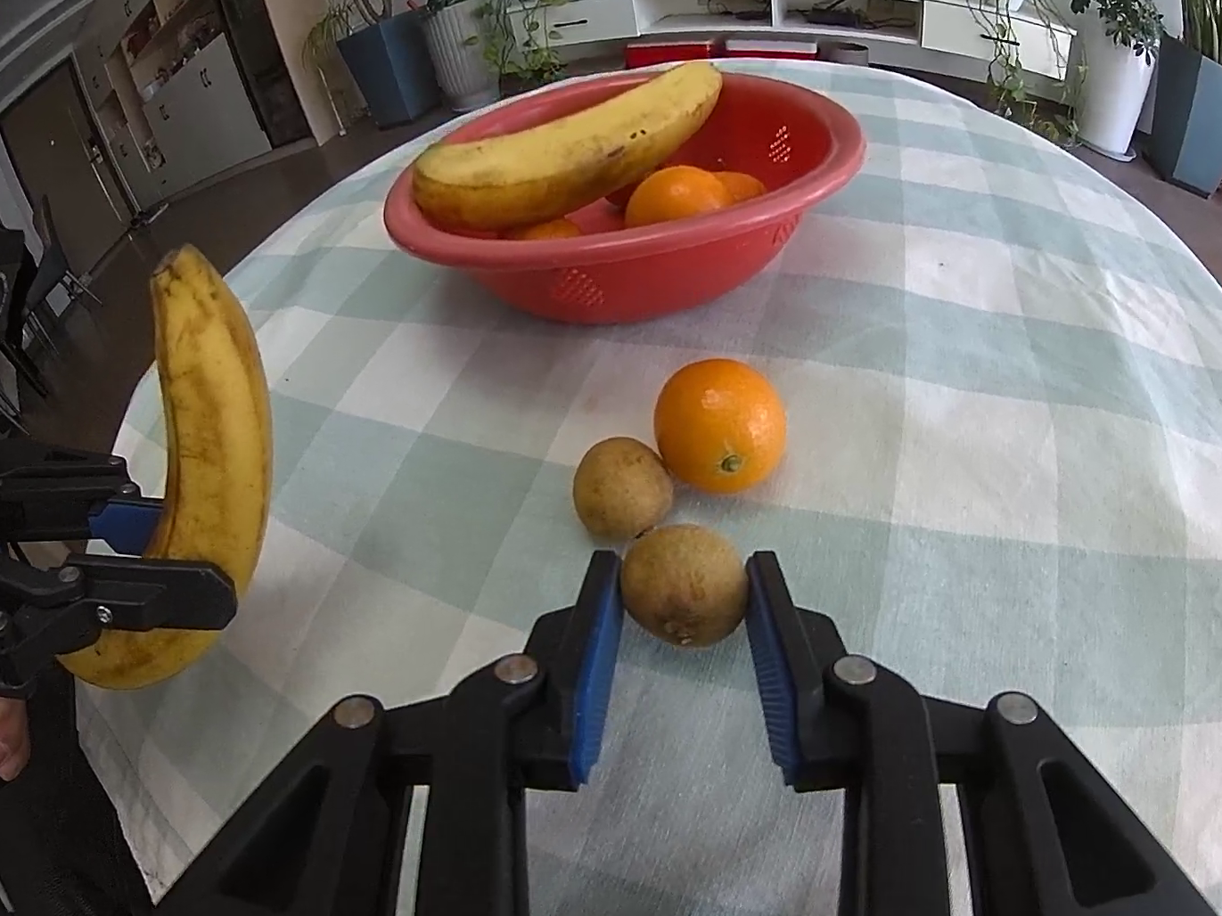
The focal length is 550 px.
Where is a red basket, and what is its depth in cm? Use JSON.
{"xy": [775, 130], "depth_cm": 23.3}
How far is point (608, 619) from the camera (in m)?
0.097
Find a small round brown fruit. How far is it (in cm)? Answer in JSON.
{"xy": [681, 581], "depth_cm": 10.5}
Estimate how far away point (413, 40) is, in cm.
172.0
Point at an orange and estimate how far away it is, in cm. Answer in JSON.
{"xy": [721, 424], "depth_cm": 13.7}
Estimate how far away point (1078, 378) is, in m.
0.165
